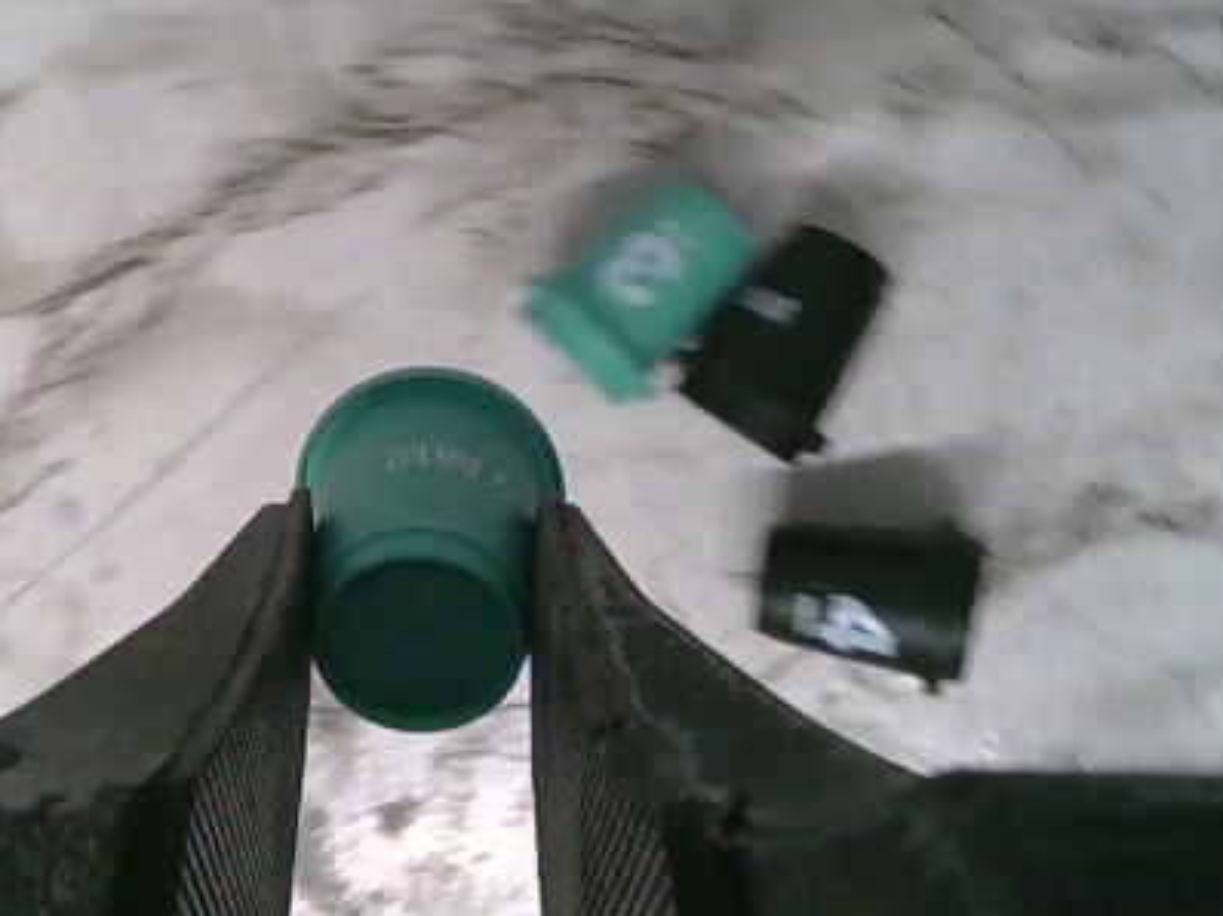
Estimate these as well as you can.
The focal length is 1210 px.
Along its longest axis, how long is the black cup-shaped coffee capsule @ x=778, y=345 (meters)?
My estimate is 0.044 m.
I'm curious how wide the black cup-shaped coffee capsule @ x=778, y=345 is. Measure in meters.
The black cup-shaped coffee capsule @ x=778, y=345: about 0.027 m.
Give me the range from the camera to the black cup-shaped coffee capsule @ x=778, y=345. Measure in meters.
The depth is 0.240 m.
